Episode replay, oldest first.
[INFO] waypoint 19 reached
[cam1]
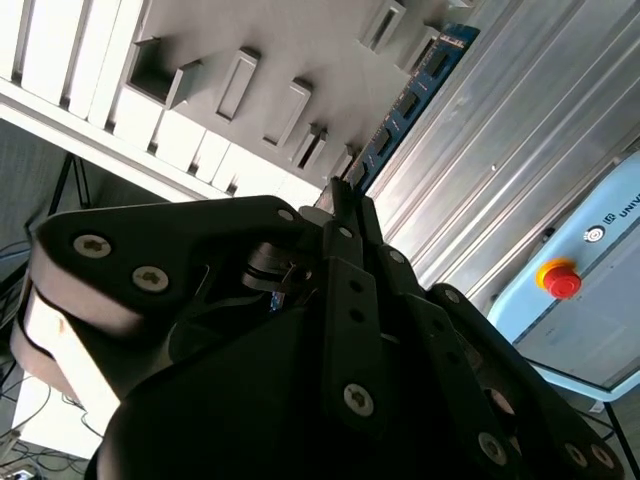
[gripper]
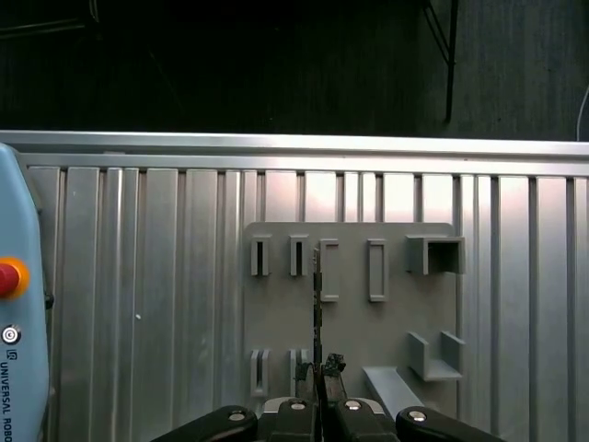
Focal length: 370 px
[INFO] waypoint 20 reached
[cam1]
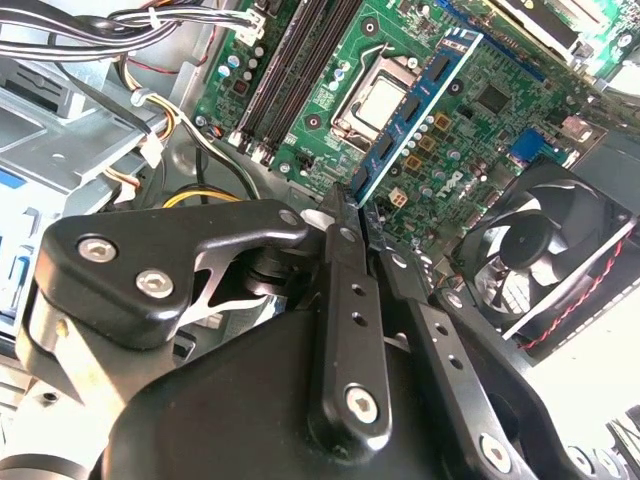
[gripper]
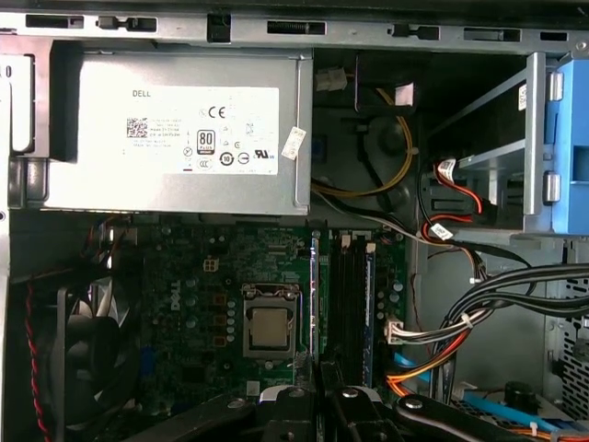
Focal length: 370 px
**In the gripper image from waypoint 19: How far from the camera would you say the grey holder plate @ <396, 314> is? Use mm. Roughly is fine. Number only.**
356

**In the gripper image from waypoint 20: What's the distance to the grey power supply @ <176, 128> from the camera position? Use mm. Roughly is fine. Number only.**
177

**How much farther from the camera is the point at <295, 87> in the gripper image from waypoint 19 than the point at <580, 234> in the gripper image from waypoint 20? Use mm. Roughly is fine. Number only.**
1013

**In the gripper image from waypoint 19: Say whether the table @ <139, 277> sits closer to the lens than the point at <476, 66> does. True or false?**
true

